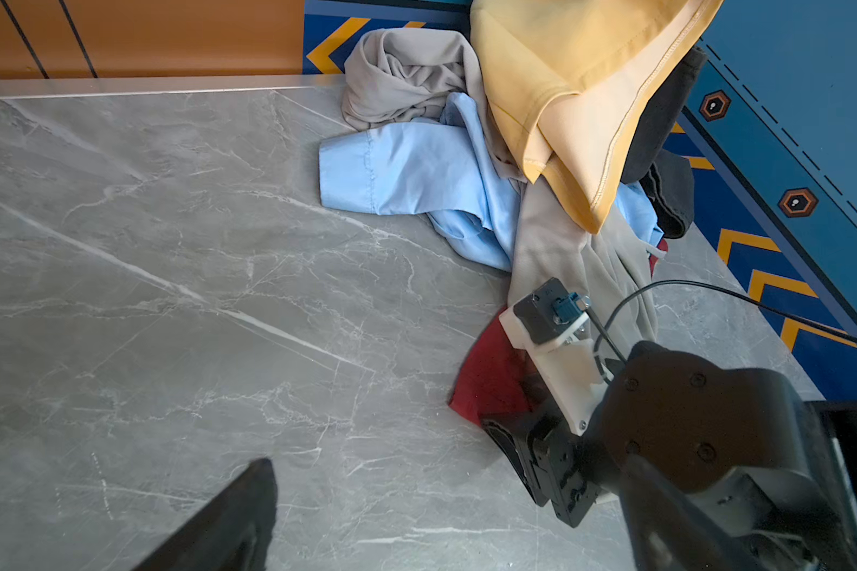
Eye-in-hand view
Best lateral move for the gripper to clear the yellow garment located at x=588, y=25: left.
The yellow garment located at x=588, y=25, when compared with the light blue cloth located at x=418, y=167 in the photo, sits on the right.
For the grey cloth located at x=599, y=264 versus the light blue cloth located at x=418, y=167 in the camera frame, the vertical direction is down.
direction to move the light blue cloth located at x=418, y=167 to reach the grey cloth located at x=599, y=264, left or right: right
